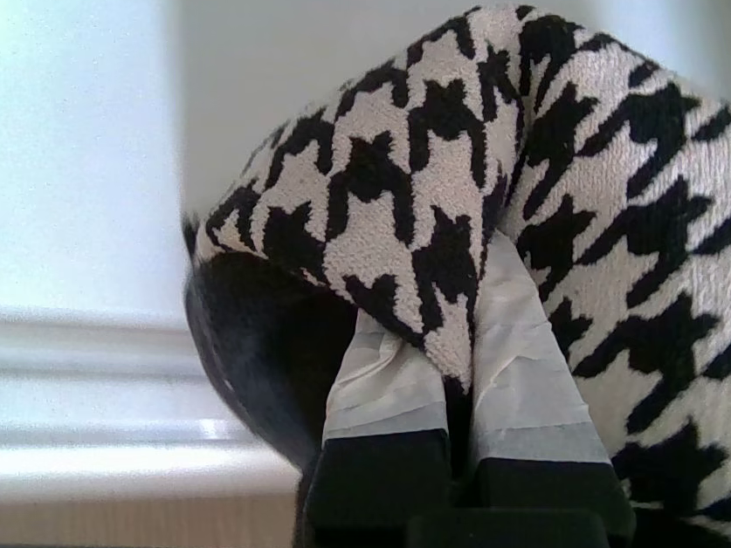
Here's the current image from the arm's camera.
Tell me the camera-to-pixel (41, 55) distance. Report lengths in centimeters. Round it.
around 40 centimetres

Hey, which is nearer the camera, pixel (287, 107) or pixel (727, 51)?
pixel (287, 107)

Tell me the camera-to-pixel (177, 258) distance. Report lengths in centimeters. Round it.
around 41 centimetres

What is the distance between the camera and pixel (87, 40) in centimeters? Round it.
around 41 centimetres

